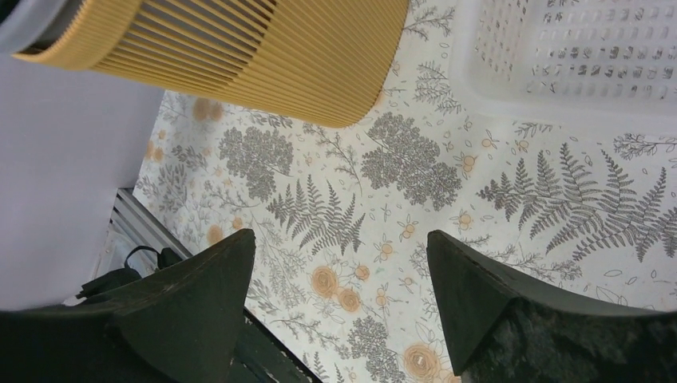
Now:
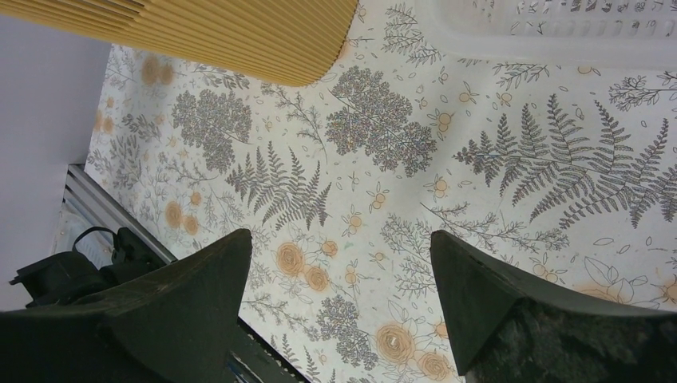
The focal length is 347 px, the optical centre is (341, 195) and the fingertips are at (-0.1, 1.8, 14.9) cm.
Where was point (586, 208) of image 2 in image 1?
[596, 243]
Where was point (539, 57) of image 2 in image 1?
[552, 111]
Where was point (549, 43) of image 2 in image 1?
[560, 100]
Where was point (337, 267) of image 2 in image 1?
[368, 290]
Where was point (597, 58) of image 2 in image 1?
[602, 115]
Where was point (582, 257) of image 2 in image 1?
[594, 286]
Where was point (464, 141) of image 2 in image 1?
[486, 181]
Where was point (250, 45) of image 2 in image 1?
[294, 91]
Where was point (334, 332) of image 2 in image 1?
[364, 351]
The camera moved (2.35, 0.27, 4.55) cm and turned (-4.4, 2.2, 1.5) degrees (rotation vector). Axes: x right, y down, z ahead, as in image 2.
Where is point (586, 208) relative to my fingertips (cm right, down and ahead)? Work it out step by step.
In image 1: (596, 243)
Lens distortion: small, but the parallax is too slight for a reliable depth
Estimated depth ≈ 26.2 cm
Right of the camera ≈ 18.7 cm
Down from the camera ≈ 1.0 cm
From the fingertips = (right, down, depth) − fingertips = (18.7, 1.0, 26.2) − (-0.1, 1.8, 14.9) = (18.8, -0.8, 11.3) cm
Between the fingers? no
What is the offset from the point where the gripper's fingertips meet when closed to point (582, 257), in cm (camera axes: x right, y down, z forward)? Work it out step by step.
In image 1: (594, 286)
Lens distortion: small, but the parallax is too slight for a reliable depth
Estimated depth ≈ 26.4 cm
Right of the camera ≈ 18.6 cm
Down from the camera ≈ 4.8 cm
From the fingertips = (right, down, depth) − fingertips = (18.6, 4.8, 26.4) − (-0.1, 1.8, 14.9) = (18.7, 3.0, 11.5) cm
Between the fingers? no
